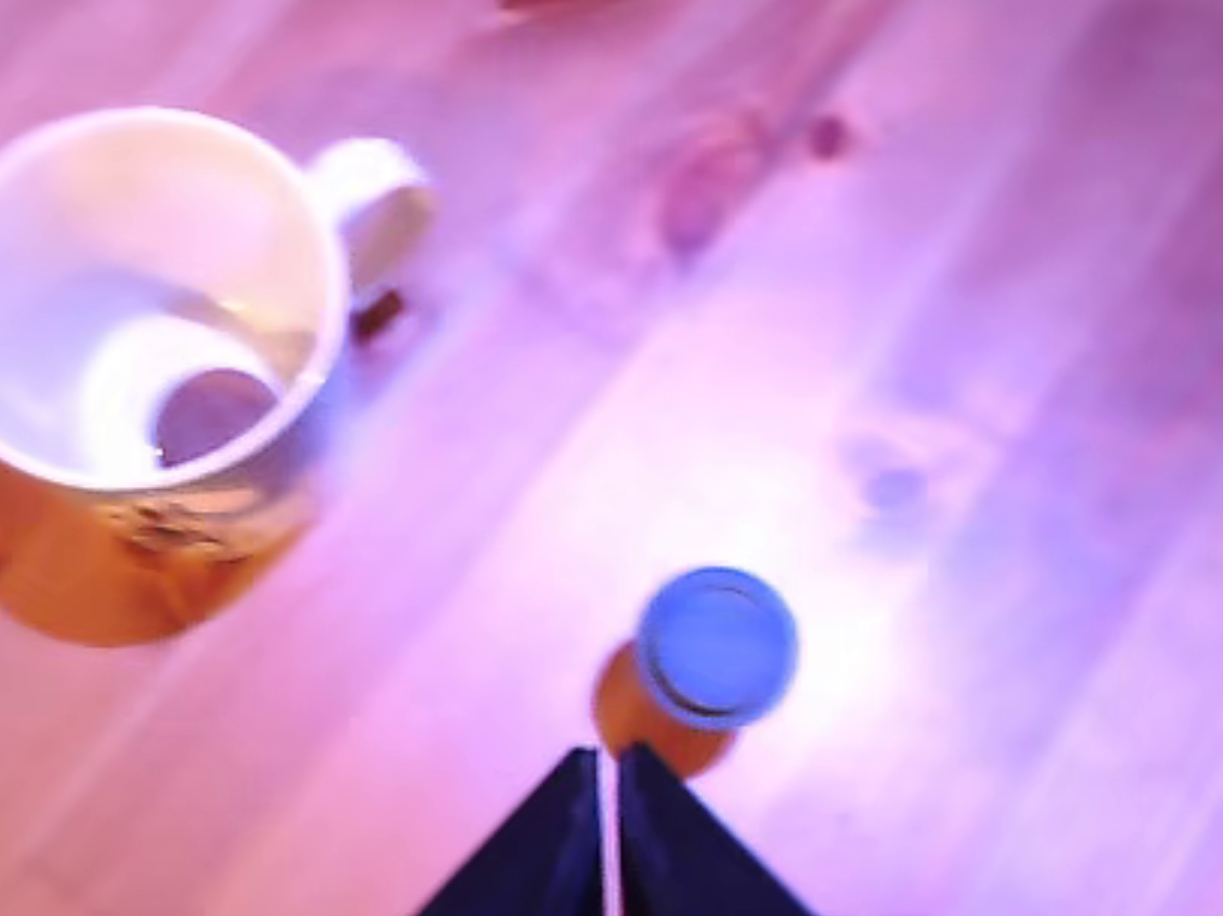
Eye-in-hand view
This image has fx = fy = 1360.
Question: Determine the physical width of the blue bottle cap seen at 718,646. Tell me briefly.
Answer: The blue bottle cap seen at 718,646: about 33 millimetres.

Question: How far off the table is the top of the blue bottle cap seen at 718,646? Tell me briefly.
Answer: Its top is 42 millimetres up.

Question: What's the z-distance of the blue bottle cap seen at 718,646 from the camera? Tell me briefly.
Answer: Somewhere near 293 millimetres.

